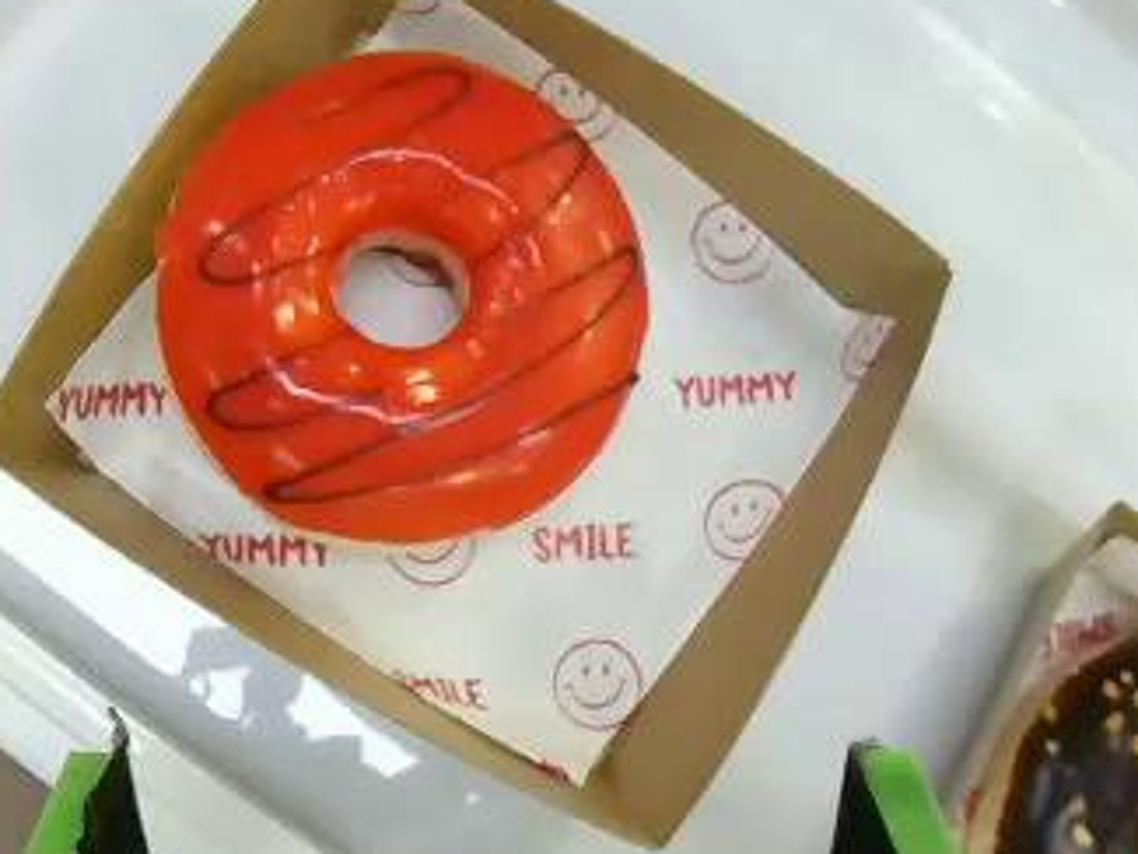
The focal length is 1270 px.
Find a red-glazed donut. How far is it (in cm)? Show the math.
Position in the image: (358, 435)
Opposite edges: (341, 61), (459, 533)
Apparent size = √((459 − 341)² + (533 − 61)²) = 487 px
Real size ≈ 8.9 cm
Distance = focal length × real size / apparent size = 1270 × 8.9 / 487 = 23.2 cm
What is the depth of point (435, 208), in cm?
22.4
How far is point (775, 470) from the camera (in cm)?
25.5
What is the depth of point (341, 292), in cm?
24.4
